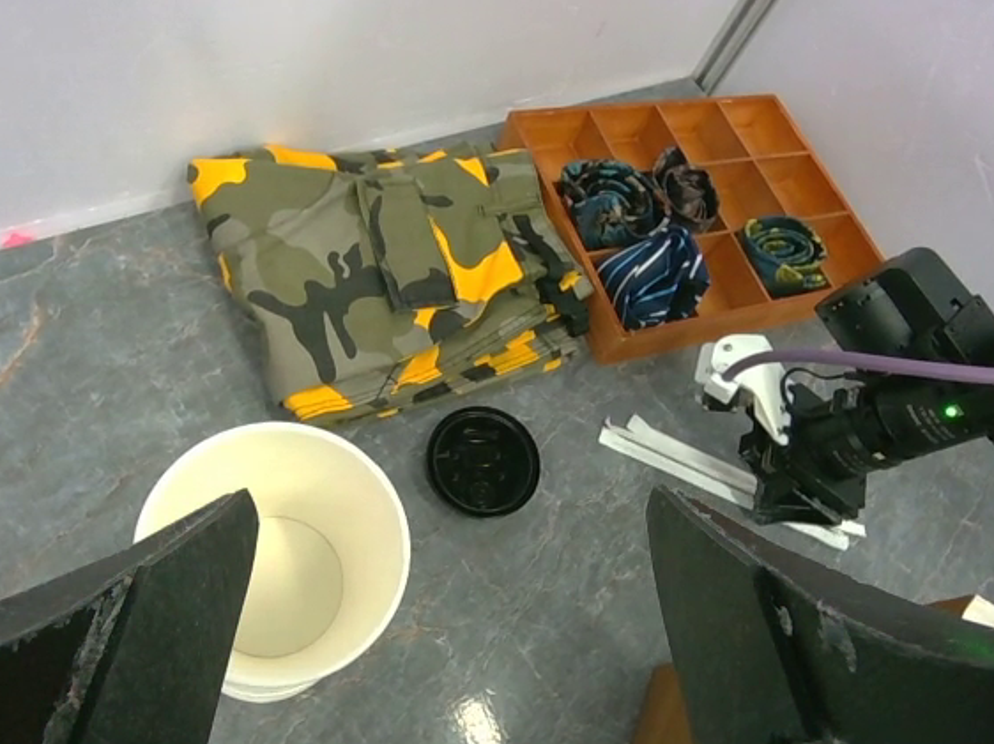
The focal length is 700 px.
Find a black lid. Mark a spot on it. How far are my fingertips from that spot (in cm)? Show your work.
Where the fingertips would meet: at (450, 506), depth ≈ 14.9 cm
Black lid: at (485, 465), depth ≈ 54.4 cm
Forward = object depth - fingertip depth = 54.4 - 14.9 = 39.5 cm
Right of the fingertips ≈ 2.3 cm
Down from the fingertips ≈ 1.7 cm
Distance = sqrt(forward^2 + right^2 + down^2) = sqrt(39.5^2 + 2.3^2 + 1.7^2) = 39.6 cm
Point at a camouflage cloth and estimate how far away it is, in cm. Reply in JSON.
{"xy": [402, 276], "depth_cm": 55.8}
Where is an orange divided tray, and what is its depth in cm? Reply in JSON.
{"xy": [743, 138], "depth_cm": 77.3}
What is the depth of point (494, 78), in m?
0.681
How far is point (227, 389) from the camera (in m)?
0.527
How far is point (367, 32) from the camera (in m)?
0.556
